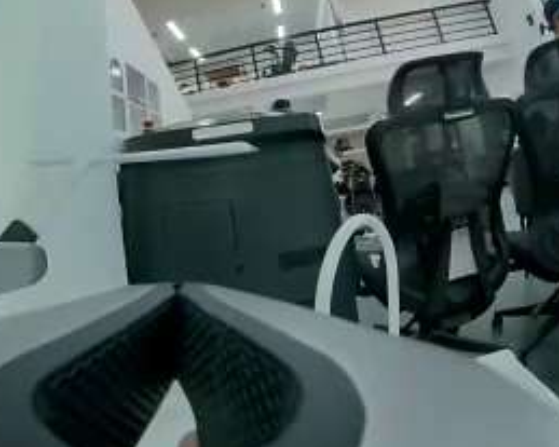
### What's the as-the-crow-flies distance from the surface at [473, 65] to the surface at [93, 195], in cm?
104.6 cm

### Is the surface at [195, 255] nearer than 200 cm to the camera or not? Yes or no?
yes

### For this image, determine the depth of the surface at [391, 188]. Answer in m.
1.020 m

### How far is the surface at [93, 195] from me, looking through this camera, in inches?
21.3 in

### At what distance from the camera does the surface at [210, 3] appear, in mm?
5140 mm

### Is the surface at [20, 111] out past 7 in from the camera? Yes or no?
yes

